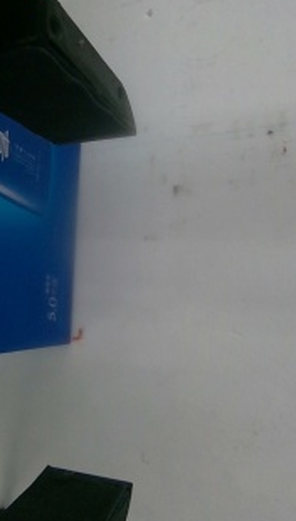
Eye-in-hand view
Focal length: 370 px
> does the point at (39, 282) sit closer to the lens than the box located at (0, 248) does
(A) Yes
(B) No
B
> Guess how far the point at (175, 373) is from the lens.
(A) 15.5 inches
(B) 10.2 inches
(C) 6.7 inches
B
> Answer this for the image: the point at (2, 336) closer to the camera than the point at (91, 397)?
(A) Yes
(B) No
A
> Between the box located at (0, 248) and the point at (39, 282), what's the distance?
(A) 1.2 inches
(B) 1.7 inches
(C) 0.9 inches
B
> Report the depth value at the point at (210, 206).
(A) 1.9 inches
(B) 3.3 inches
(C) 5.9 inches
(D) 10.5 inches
D
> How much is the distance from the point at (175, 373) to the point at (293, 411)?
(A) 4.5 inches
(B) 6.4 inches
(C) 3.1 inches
C
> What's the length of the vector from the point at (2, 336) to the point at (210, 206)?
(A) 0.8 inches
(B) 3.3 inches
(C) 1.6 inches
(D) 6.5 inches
D
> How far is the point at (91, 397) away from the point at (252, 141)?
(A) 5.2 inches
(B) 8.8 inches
B
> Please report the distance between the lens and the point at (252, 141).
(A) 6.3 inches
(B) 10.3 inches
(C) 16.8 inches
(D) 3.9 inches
B
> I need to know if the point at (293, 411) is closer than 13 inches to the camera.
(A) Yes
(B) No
A
